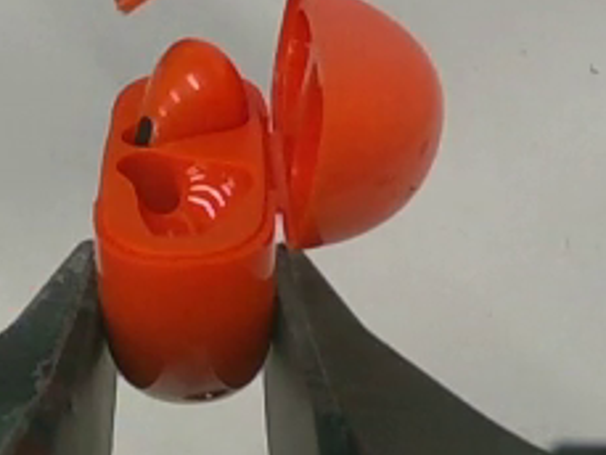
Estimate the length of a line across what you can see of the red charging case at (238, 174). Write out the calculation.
Real size: about 4.7 cm
Edges: (106, 325), (381, 13)
Size in pixels = sqrt((381 - 106)^2 + (325 - 13)^2) = 416 px
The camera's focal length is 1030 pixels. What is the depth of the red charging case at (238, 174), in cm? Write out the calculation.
Depth = focal length * real size / size in pixels = 1030 * 4.7 / 416 = 11.6 cm
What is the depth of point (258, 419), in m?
0.32
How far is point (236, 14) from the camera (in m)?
0.46
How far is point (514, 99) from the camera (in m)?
0.41
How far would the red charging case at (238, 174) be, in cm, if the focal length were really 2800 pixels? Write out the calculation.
Depth = focal length * real size / size in pixels = 2800 * 4.7 / 416 = 31.6 cm
